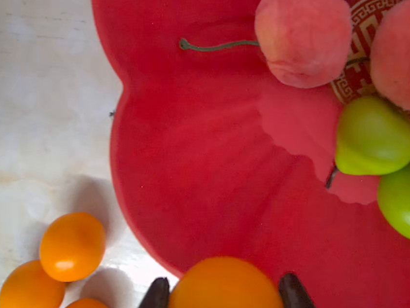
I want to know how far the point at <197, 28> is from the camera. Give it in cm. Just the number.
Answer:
14.6
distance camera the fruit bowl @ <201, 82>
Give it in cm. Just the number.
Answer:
14.8
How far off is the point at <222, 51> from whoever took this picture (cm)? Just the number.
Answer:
15.0
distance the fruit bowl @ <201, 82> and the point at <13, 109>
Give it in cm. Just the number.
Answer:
12.4
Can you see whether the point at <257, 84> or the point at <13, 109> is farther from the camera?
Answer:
point at <13, 109>
